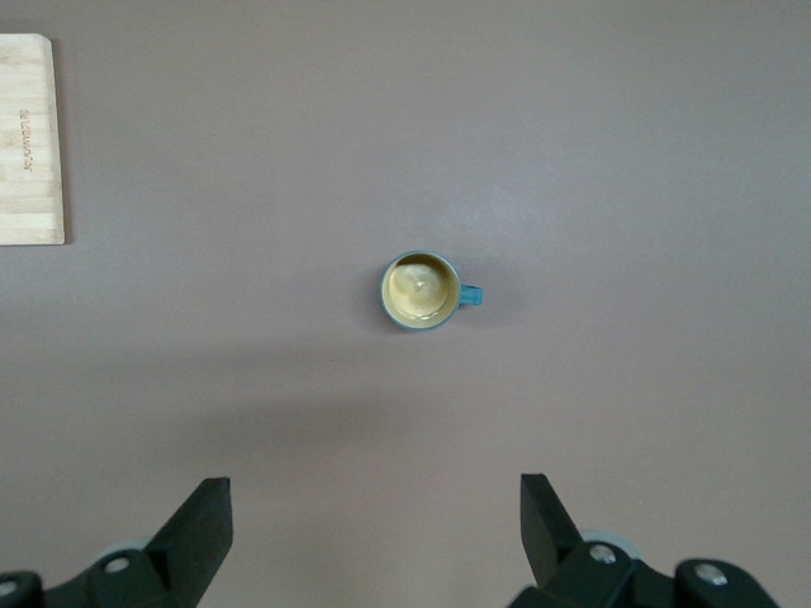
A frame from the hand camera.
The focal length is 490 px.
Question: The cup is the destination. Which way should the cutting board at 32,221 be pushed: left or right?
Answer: Right.

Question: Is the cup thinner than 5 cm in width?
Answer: No.

